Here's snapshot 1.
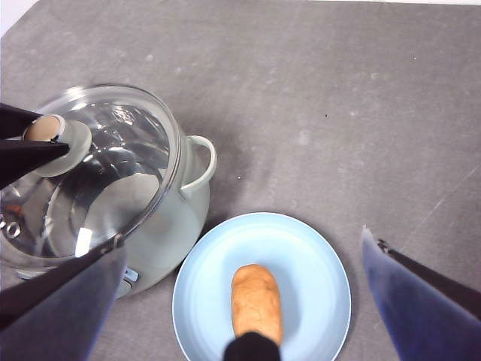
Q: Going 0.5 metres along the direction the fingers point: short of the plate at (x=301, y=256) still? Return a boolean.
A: false
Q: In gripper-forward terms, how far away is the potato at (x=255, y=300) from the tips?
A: About 0.161 metres along the axis.
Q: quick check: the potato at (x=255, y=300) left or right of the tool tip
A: Should be right.
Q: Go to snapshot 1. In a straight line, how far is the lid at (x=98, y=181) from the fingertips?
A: Roughly 0.418 metres.
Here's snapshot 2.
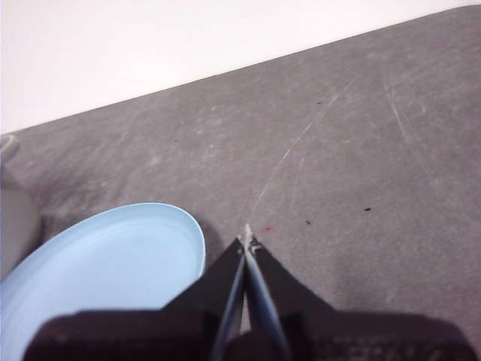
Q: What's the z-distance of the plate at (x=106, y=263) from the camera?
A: The plate at (x=106, y=263) sits about 0.326 metres away.
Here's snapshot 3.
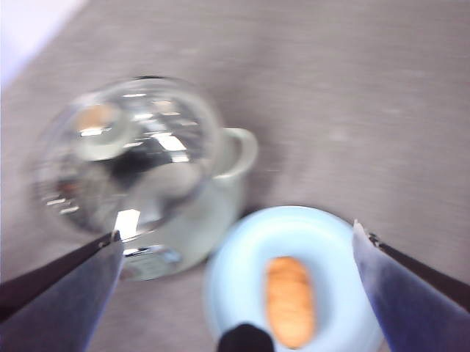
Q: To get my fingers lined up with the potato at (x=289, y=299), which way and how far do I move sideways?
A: Something like 0.012 metres right.
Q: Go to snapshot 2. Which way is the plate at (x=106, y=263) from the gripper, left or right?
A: Left.
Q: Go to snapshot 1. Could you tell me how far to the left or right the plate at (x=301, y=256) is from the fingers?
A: About 0.067 metres right, I think.
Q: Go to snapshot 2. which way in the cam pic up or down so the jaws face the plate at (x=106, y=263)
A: Head down to aim at the plate at (x=106, y=263).
